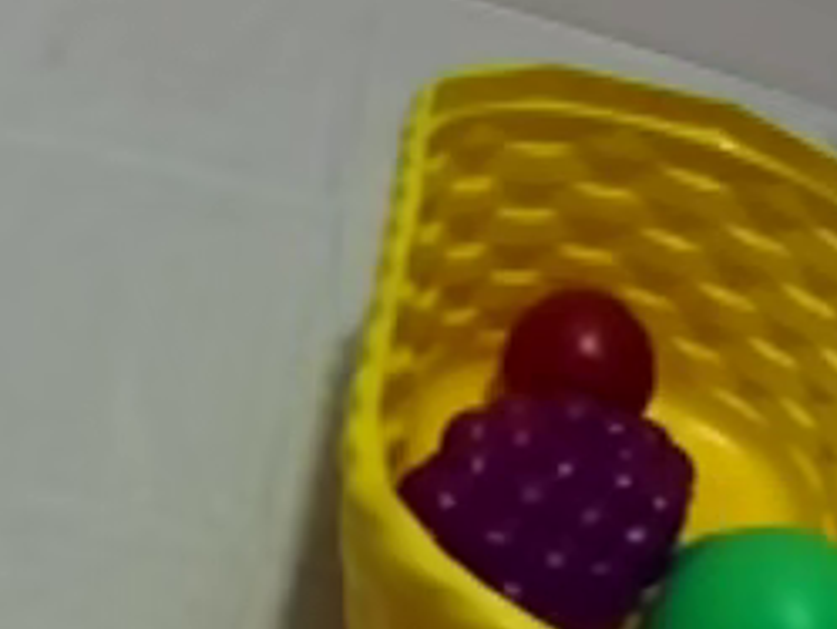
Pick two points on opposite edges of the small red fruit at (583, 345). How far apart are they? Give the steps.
Physical size ≈ 4.4 cm
Opposite edges: (507, 335), (654, 356)
Size in the image = √((654 - 507)² + (356 - 335)²) = 148 px
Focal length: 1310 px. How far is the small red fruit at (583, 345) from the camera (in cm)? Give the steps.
Distance = focal length · physical size / size in the image = 1310 · 4.4 / 148 = 38.9 cm
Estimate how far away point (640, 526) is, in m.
0.329
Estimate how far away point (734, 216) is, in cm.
38.2
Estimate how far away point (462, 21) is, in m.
0.598
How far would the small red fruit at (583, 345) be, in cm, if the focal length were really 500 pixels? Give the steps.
Distance = focal length · physical size / size in the image = 500 · 4.4 / 148 = 14.9 cm
